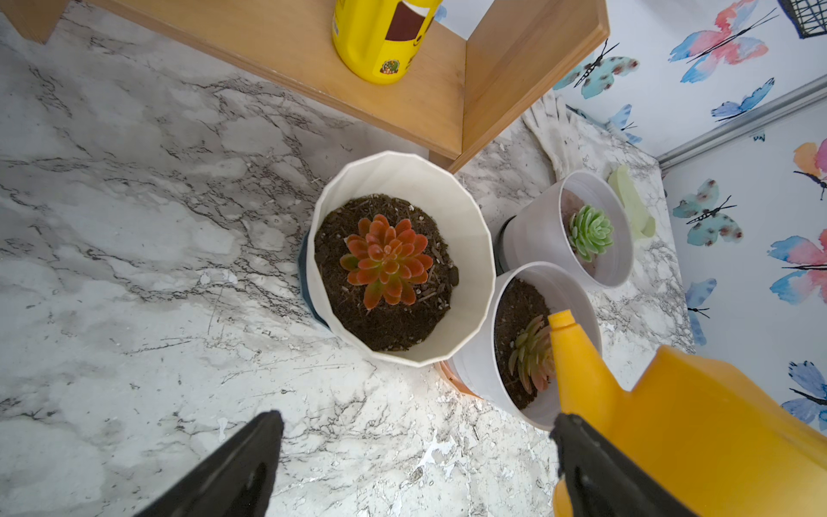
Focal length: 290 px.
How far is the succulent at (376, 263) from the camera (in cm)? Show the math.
Physical size ≈ 5.6 cm
Edges: (348, 270), (421, 253)
Size in the image = √((421 - 348)² + (270 - 253)²) = 75 px
Distance from the camera = focal length × physical size / size in the image = 290 × 5.6 / 75 = 21.7 cm
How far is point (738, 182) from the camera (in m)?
0.637
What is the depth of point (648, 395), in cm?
15.6
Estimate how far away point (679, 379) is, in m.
0.148
